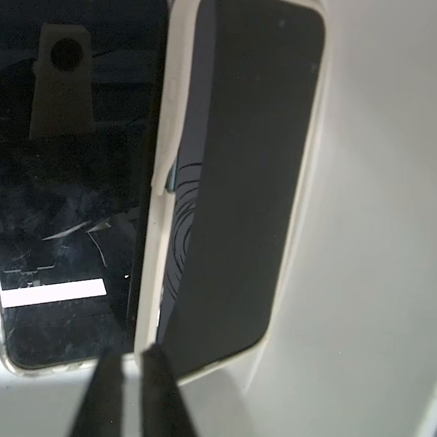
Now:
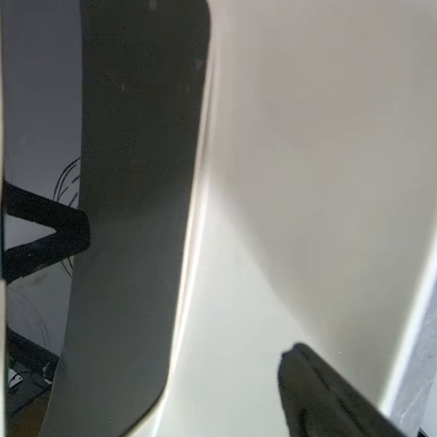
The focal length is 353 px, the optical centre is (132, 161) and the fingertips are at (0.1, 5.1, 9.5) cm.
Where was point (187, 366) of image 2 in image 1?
[286, 316]
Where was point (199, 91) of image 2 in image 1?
[314, 80]
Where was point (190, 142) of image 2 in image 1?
[307, 112]
